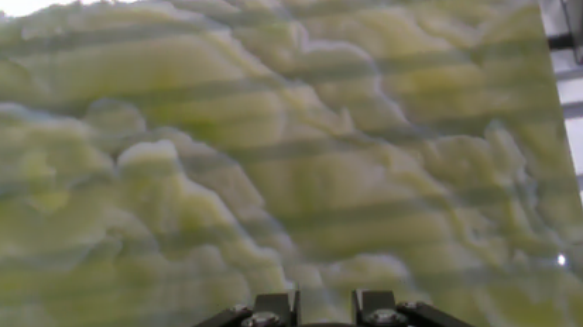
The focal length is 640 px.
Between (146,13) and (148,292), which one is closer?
(148,292)

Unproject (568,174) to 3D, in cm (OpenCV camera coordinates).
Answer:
(14.8, 0.6, 33.3)

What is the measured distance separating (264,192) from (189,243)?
47 millimetres

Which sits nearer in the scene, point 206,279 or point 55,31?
point 206,279

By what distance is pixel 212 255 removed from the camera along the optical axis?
343 mm

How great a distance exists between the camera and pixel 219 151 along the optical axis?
1.155 ft

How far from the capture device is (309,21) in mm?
359

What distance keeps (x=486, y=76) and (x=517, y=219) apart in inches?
3.13

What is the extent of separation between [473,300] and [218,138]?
0.160 m

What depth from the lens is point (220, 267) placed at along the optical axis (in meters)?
0.342

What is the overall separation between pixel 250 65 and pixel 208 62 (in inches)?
0.94

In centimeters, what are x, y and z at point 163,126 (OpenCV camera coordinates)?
(-7.1, -2.1, 35.7)

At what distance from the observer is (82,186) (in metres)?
0.356

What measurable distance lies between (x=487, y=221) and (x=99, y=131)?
0.216m

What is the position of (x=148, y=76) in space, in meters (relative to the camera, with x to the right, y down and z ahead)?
(-0.080, -0.049, 0.362)

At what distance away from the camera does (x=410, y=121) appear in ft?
1.132

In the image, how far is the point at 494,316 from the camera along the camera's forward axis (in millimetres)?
326

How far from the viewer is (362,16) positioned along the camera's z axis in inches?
14.05

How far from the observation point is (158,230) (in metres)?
0.348

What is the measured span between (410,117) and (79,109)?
0.183 meters
